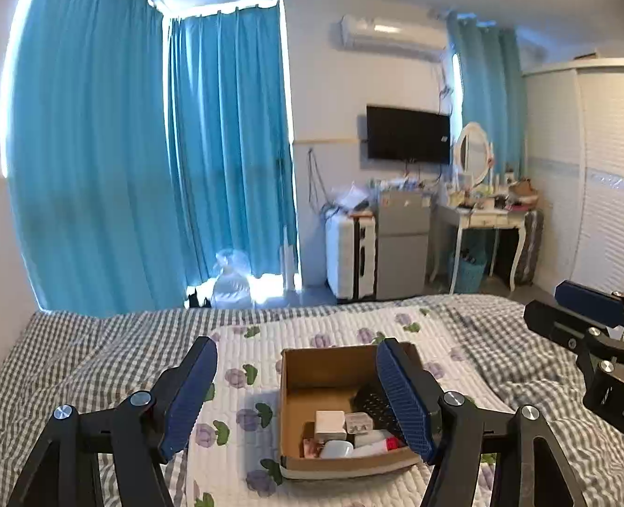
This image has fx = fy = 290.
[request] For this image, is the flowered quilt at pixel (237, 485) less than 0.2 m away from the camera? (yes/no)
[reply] No.
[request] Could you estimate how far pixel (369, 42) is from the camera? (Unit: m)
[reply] It's about 1.782 m away.
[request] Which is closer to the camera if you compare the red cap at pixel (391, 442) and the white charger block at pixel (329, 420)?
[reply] The red cap is closer.
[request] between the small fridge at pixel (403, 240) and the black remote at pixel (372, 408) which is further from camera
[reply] The small fridge lies farther out.
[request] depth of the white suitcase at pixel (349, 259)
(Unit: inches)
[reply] Somewhere near 77.1 in.
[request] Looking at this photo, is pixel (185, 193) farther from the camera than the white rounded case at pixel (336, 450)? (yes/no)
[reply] Yes.
